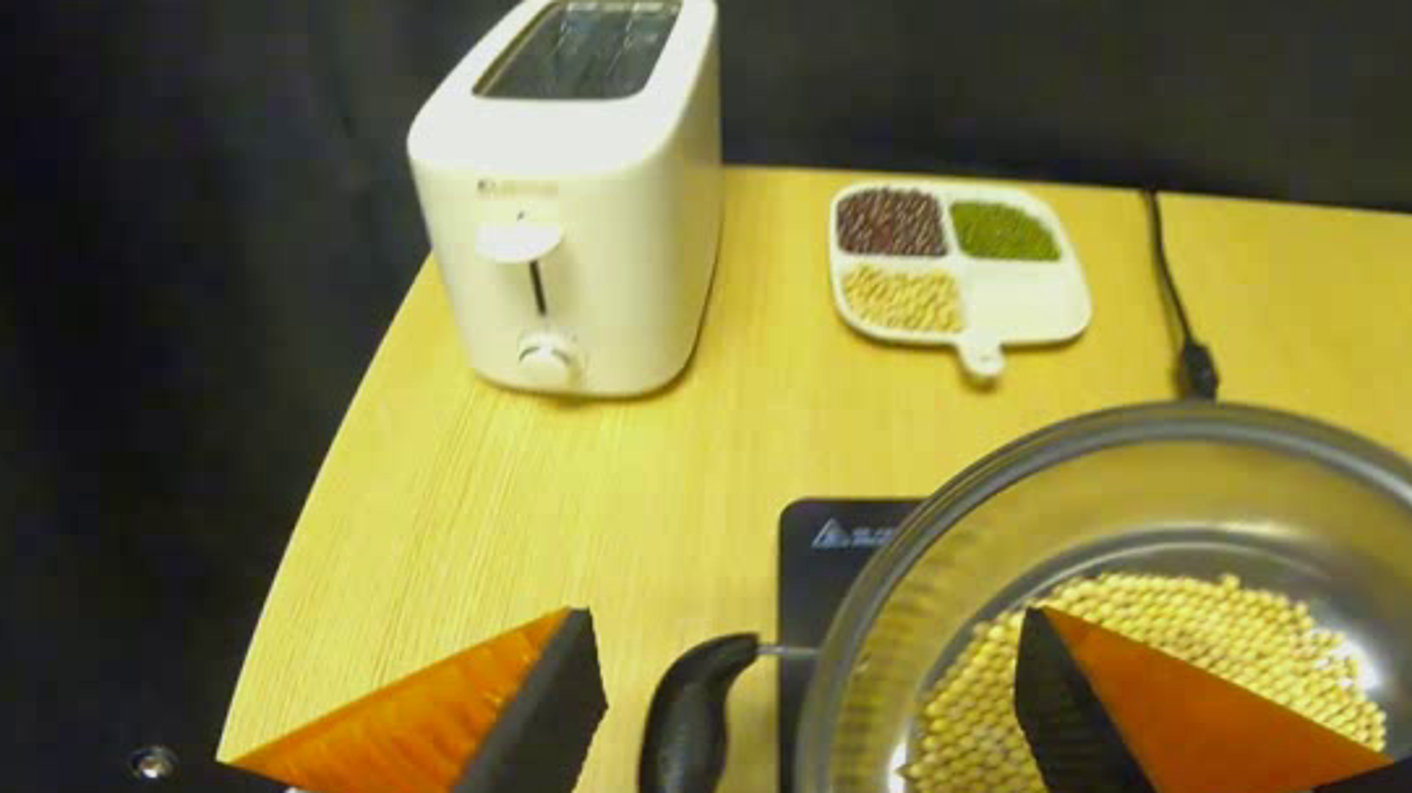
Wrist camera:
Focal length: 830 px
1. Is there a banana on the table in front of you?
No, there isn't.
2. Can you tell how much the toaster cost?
No, I can't tell its price.
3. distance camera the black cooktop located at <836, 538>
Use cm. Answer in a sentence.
The depth is 30.8 cm.
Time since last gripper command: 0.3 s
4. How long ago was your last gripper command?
My last gripper command was 0.3 s ago.
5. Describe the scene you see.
I see a light wooden table with a white toaster, a white divided dish of beans or grains, and a metal pan holding yellowish beans on a black cooktop. My black and orange gripper fingers are at the bottom of the view, and the background is dark.
